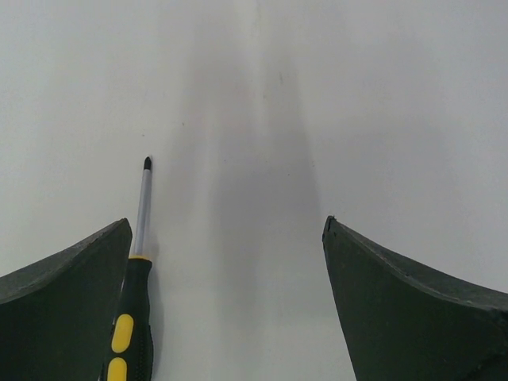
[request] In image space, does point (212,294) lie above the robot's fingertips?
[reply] no
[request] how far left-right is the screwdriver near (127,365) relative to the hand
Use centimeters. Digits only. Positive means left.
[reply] +5.0
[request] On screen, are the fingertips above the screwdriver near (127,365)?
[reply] yes
